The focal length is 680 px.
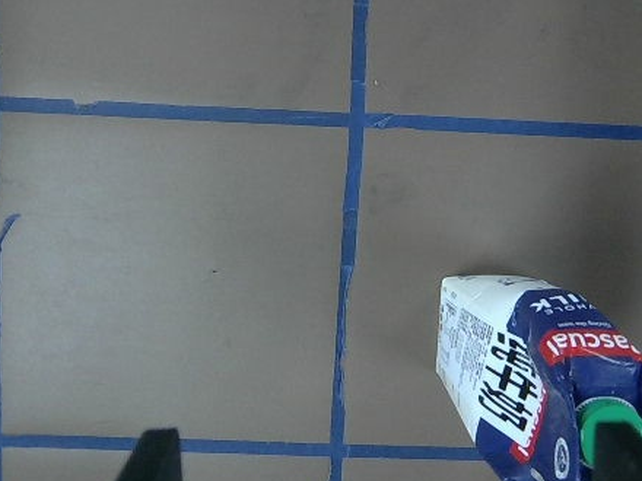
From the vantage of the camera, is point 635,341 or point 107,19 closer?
point 107,19

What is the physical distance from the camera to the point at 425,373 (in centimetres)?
49.3

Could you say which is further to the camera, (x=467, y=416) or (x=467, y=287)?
(x=467, y=287)

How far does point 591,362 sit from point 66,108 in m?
0.357

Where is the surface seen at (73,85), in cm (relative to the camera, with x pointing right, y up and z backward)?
(-16.5, 10.4, -45.0)

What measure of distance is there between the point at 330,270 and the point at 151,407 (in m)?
0.161

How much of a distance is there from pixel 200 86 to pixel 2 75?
0.131 meters

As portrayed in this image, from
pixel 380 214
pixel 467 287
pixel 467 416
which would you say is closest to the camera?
pixel 467 416

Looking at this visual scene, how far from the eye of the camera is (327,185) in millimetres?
466

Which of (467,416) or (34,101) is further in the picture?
(34,101)

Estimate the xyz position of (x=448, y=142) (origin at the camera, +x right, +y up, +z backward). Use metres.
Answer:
(0.088, 0.068, -0.462)

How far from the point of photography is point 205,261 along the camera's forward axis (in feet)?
1.556

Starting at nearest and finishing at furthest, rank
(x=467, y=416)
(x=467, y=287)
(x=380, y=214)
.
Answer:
(x=467, y=416), (x=467, y=287), (x=380, y=214)

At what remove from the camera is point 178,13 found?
1.452 ft

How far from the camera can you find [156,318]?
0.481 meters

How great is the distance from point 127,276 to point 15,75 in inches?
6.06

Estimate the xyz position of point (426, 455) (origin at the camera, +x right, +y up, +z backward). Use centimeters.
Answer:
(7.7, -15.6, -50.5)

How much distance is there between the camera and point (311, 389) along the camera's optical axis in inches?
19.42

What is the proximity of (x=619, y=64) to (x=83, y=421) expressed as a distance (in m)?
0.450

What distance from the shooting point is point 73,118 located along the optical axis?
0.454 metres

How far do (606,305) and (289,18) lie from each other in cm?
30.0

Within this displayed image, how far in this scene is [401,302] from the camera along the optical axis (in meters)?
0.482

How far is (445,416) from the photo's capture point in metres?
0.499
